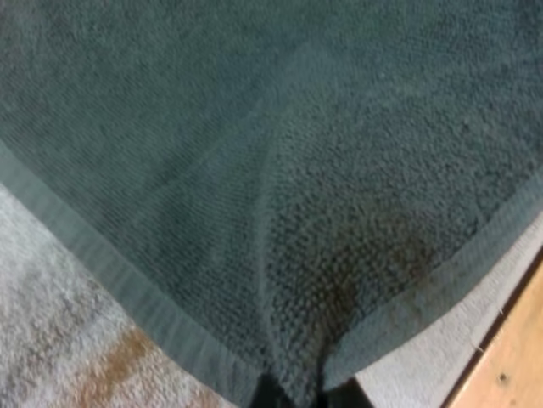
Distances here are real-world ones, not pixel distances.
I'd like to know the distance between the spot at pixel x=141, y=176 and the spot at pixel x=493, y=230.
9.2 cm.
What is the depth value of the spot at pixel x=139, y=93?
15.2 cm.
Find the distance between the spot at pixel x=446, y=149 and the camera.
13.6 cm.
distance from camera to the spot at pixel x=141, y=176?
14.1 cm.
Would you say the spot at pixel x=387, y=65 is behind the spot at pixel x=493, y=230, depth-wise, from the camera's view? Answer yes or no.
Yes.
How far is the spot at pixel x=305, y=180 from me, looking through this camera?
12.6 cm.
